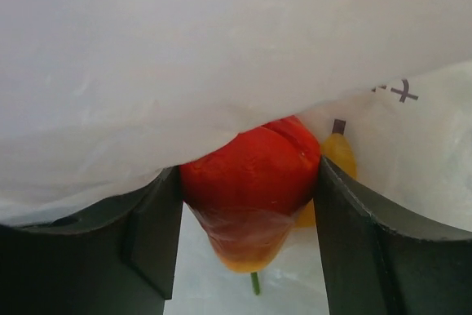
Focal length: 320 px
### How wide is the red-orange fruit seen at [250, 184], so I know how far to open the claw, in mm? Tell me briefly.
The red-orange fruit seen at [250, 184] is roughly 56 millimeters across.

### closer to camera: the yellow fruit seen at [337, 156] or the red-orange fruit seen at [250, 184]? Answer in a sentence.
For the yellow fruit seen at [337, 156] versus the red-orange fruit seen at [250, 184], closer to the camera is the red-orange fruit.

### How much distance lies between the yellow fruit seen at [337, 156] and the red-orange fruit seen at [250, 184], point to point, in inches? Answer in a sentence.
The distance separating the yellow fruit seen at [337, 156] and the red-orange fruit seen at [250, 184] is roughly 1.9 inches.

